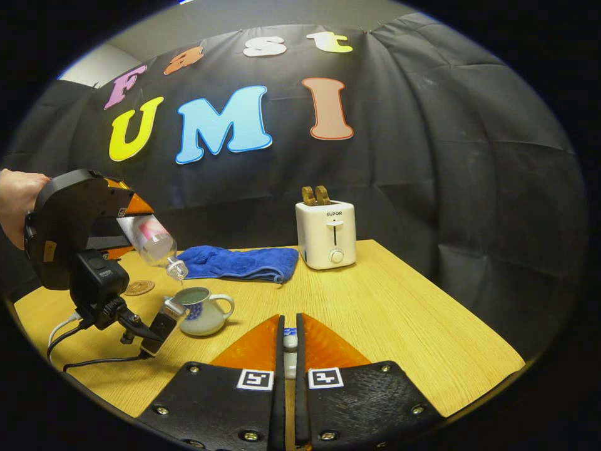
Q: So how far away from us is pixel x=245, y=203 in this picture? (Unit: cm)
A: 63.9 cm
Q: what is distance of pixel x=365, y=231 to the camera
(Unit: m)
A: 0.680 m
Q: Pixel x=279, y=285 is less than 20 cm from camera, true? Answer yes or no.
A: No
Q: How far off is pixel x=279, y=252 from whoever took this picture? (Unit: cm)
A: 51.9 cm
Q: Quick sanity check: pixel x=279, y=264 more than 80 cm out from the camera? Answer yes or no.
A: No
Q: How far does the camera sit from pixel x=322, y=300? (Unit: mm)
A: 319 mm
